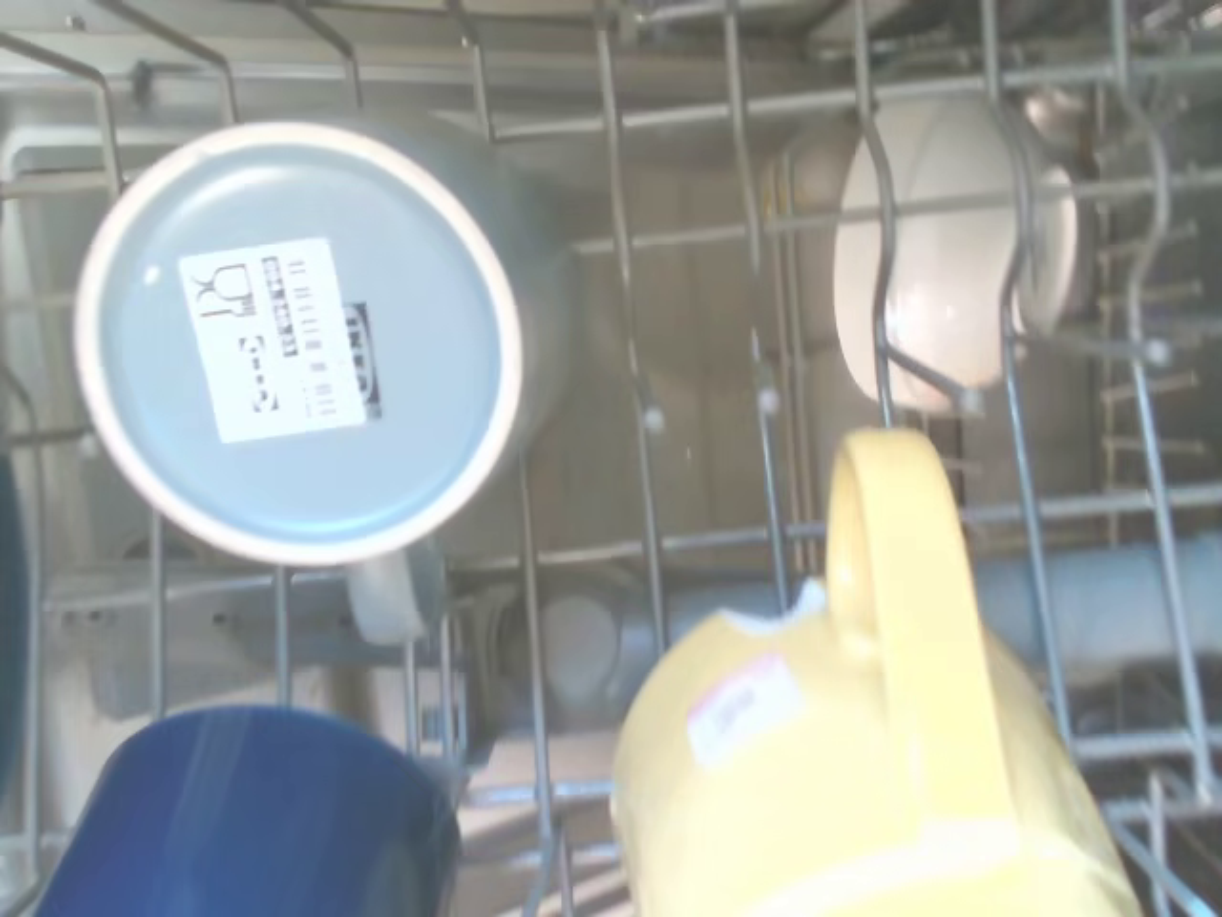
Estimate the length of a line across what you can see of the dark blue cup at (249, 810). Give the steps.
Actual span ≈ 7.7 cm
Endpoints: (84, 810), (453, 810)
Span in the image = 453 − 84 = 369 px
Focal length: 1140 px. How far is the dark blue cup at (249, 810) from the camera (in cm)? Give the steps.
Distance = focal length × actual span / span in the image = 1140 × 7.7 / 369 = 23.8 cm
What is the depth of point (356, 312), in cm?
19.8
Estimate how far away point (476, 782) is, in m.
0.308
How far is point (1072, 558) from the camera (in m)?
0.303
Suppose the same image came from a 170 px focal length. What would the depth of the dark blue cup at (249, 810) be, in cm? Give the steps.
Distance = focal length × actual span / span in the image = 170 × 7.7 / 369 = 3.5 cm
